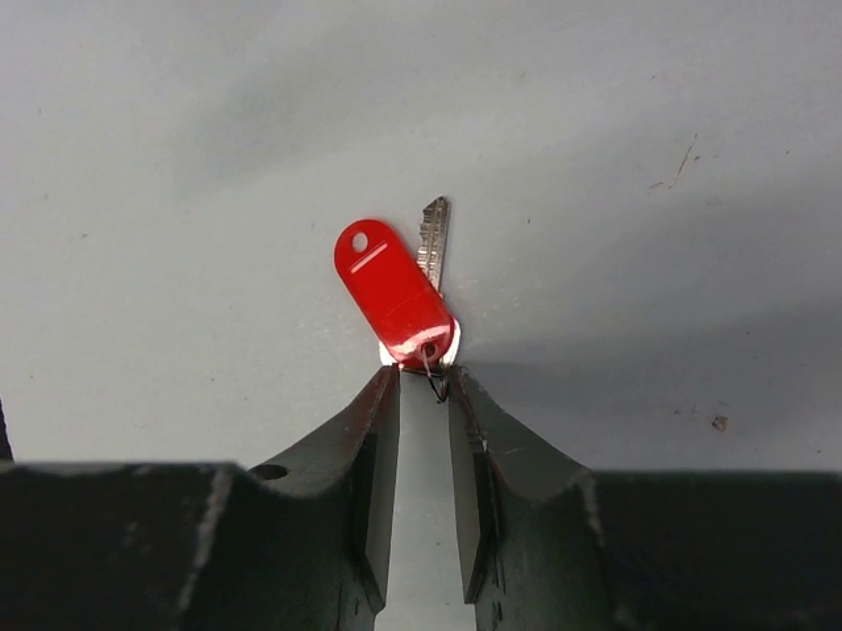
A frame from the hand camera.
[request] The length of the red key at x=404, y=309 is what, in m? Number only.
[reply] 0.050
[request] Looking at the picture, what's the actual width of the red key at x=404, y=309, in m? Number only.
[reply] 0.022
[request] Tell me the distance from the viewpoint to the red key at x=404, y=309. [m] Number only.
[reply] 0.151
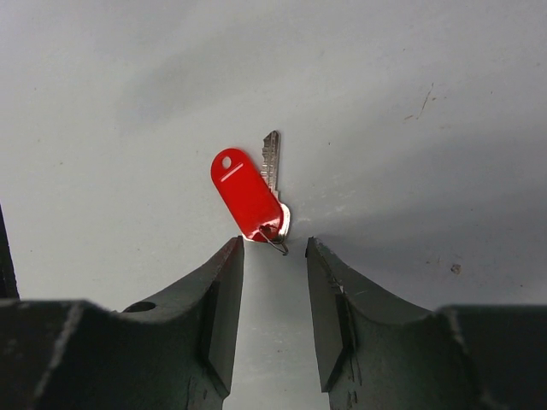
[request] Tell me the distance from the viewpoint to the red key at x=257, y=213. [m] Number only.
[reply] 0.156
